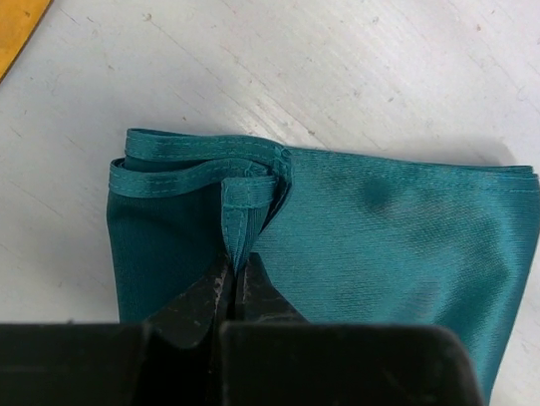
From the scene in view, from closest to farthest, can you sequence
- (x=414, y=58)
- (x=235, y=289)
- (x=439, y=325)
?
(x=235, y=289), (x=414, y=58), (x=439, y=325)

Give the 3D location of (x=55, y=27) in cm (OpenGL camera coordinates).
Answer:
(-7.3, 6.0, -13.1)

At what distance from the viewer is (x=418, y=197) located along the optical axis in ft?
0.541

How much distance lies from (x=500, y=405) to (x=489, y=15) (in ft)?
0.602

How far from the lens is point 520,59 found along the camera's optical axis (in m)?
0.165

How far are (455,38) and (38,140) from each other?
0.163 meters

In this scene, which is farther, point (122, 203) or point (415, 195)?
point (415, 195)

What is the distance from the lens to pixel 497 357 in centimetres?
18.5

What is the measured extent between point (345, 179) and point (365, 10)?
63mm

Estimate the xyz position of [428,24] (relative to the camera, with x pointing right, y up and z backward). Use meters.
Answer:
(0.061, 0.069, -0.155)

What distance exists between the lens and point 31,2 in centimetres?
12.8

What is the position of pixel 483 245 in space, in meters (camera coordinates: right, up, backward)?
(0.093, -0.019, -0.173)

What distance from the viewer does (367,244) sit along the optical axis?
6.53 inches

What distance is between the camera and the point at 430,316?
17.6cm

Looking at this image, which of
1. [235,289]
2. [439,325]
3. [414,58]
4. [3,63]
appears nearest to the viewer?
[235,289]

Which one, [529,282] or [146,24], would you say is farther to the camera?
[529,282]

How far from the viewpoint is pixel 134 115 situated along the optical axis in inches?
5.55

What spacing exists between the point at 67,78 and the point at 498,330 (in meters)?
0.209

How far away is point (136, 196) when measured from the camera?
14.1 centimetres

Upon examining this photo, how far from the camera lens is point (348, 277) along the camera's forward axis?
16.7 centimetres

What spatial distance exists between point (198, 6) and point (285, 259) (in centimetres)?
10.1

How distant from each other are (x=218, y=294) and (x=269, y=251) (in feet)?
0.211

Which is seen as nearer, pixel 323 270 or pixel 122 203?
pixel 122 203
